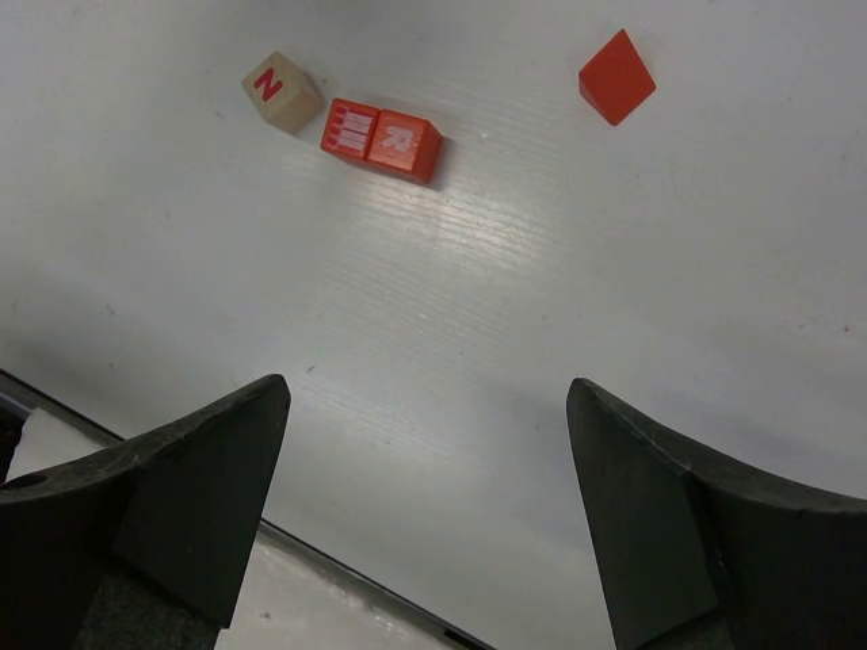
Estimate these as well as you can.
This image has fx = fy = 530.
Which way do you shift the gripper sideways to widen the gap between it and the red roof-shaped block @ <617, 76>?
A) right B) left
B
Measured against the tan cube @ <282, 92>, does the red roof-shaped block @ <617, 76> sit left or right in the frame?
A) right B) left
A
Moving forward 6 inches, would the gripper's fingertips go farther than the red roof-shaped block @ <617, 76>?
A) No B) Yes
A
